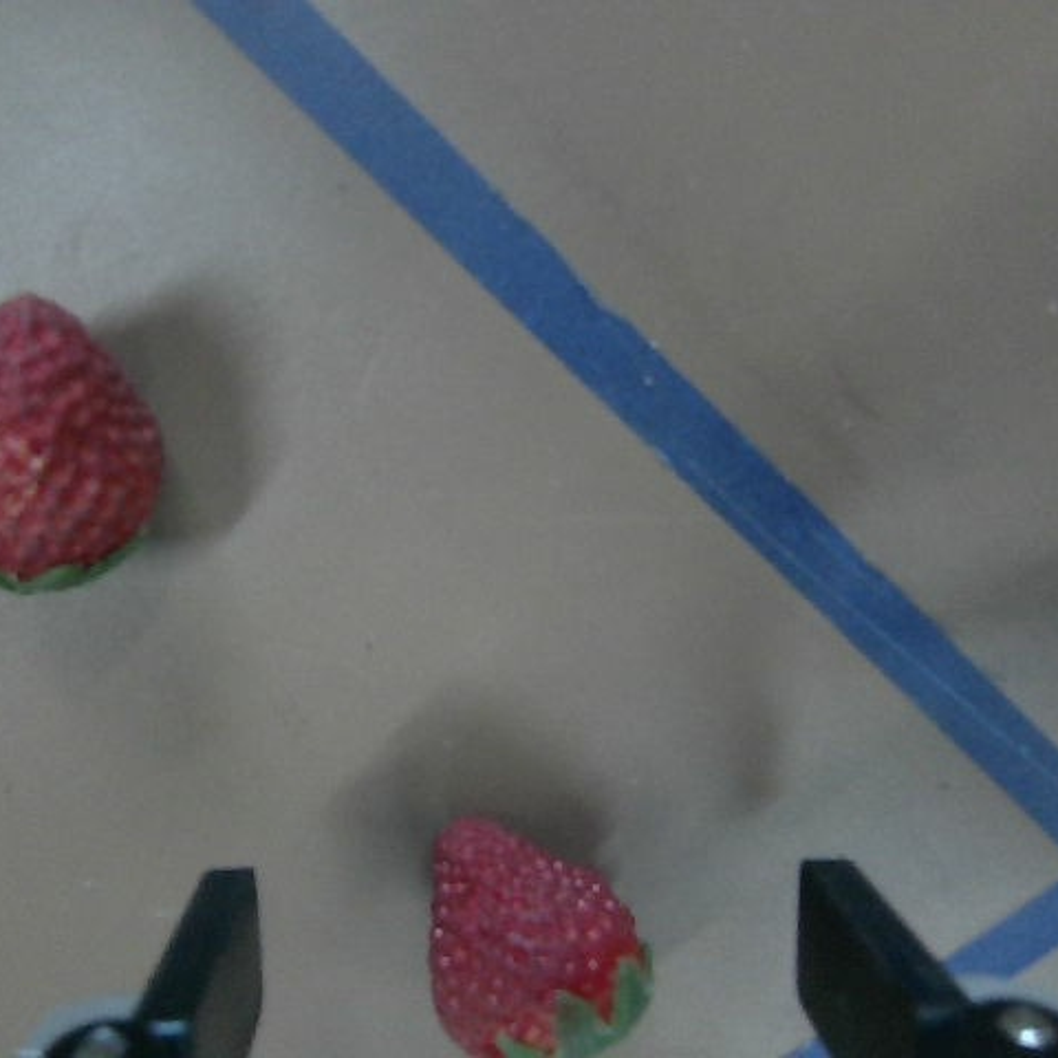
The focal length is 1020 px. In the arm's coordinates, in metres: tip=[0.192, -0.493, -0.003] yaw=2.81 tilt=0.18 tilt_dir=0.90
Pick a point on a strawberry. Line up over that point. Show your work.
Strawberry: pixel (538, 957)
Spot straight below the gripper: (524, 900)
Gap right in the picture ≈ 0.002 m
Gap up in the picture ≈ 0.005 m (measured in the arm's xy plane; from this camera angle, the point appears below the landing spot)
Picture right, in the arm's axes = (cos(yaw), sin(yaw)) = (cos(2.81), sin(2.81)) = (-0.946, 0.326)
Picture up, in the arm's axes = (-sin(yaw), cos(yaw)) = (-0.326, -0.946)
Move = gap right * picture right + gap up * picture up = 0.002 * (-0.946, 0.326) + 0.005 * (-0.326, -0.946) = (-0.004, -0.004) m
Goal = tip + move = (0.192, -0.493) + (-0.004, -0.004) = (0.188, -0.497) m
Distance to move = sqrt((-0.004)^2 + (-0.004)^2) = 0.006 m
Lined up before moving (within 0.02 m)? 0.006 < 0.02, so yes
